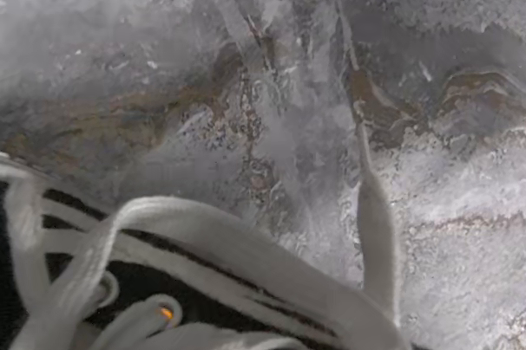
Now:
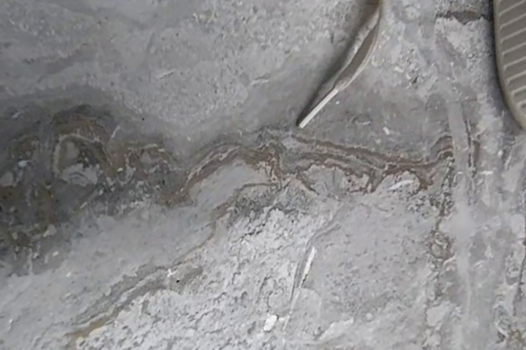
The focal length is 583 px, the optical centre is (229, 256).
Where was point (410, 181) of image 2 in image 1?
[201, 113]
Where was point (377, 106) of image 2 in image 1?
[130, 39]
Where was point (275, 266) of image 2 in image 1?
hidden
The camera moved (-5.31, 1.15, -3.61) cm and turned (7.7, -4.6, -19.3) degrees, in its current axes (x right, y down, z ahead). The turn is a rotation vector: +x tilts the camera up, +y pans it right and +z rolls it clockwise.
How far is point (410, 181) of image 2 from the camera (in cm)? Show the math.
Same point in image 1: (201, 113)
Lens distortion: small, but non-square pixels can throw off triangulation
Depth by eye ≈ 22.3 cm
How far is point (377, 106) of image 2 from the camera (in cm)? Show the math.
Same point in image 1: (130, 39)
Lens distortion: small, but non-square pixels can throw off triangulation
Depth by eye ≈ 21.9 cm
